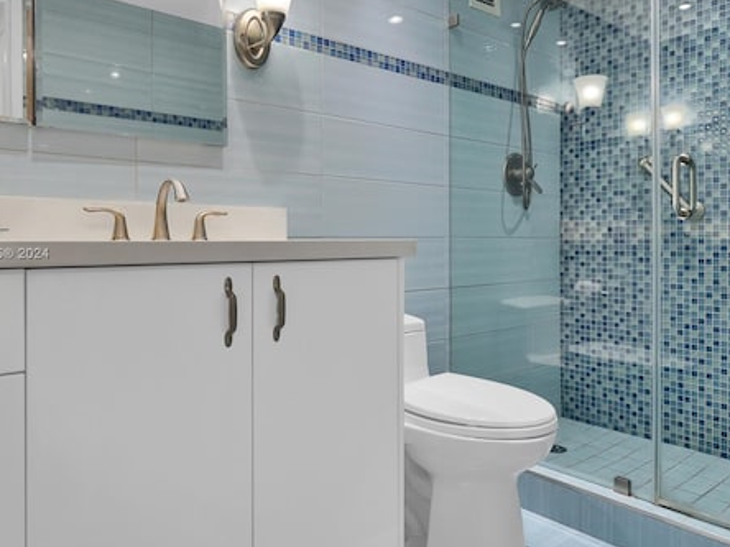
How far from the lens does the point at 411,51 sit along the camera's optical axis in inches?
93.3

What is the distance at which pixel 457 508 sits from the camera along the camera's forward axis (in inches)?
67.3

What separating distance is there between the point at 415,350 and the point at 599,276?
2.60 feet

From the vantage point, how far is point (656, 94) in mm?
2081

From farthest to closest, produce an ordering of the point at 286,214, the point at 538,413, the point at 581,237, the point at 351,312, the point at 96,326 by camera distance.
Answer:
the point at 581,237 > the point at 286,214 > the point at 538,413 > the point at 351,312 > the point at 96,326

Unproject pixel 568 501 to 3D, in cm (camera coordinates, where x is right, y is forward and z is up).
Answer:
(68, 209, -77)

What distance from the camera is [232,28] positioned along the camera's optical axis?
1.86 meters

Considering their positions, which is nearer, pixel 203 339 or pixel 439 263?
pixel 203 339

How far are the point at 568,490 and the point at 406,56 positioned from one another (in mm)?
1677

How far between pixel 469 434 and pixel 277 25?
1.31 m

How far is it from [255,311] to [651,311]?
1.54 m

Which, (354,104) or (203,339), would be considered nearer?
(203,339)

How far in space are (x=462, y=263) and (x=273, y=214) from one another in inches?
35.7

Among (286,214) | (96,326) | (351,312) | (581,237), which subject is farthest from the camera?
(581,237)

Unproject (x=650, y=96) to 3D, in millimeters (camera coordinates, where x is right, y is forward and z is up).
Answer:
(986, 2099, 614)

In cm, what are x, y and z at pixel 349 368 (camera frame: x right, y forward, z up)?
(-3, 132, -20)

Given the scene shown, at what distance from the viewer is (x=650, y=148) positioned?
211cm

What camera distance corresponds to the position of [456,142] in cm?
250

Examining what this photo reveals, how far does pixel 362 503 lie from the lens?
134cm

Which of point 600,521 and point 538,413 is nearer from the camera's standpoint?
point 538,413

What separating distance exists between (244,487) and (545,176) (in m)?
1.75

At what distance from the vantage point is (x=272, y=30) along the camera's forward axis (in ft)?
6.08

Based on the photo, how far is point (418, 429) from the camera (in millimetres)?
1670
